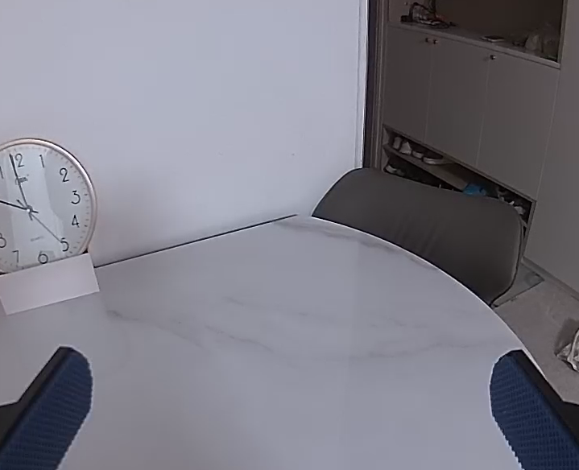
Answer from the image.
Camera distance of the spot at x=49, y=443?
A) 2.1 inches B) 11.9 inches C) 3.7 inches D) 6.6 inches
C
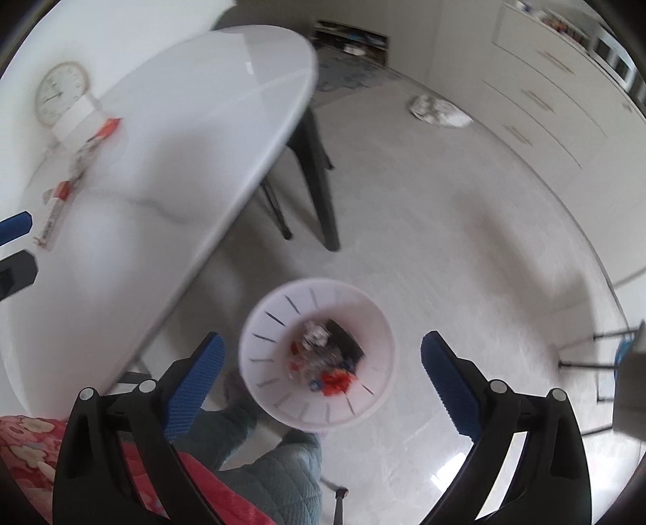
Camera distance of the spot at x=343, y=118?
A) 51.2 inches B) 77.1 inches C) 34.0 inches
A
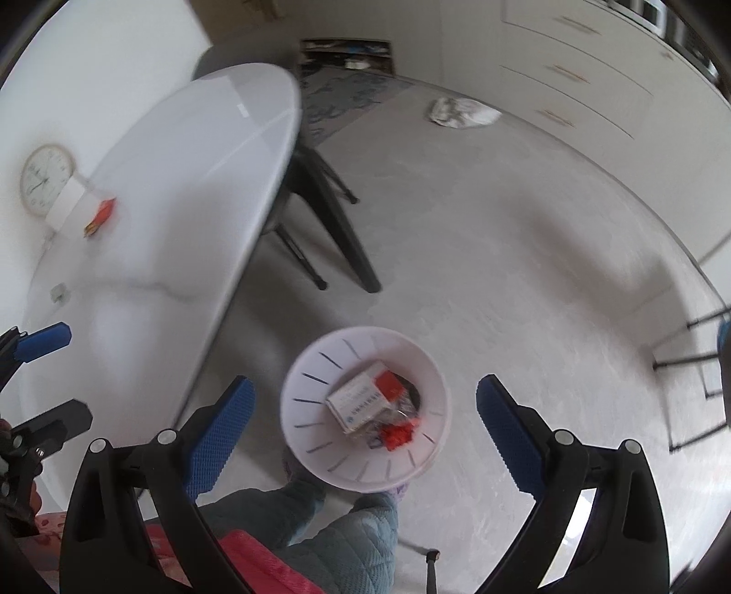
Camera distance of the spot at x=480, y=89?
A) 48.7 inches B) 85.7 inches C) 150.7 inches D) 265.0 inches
A
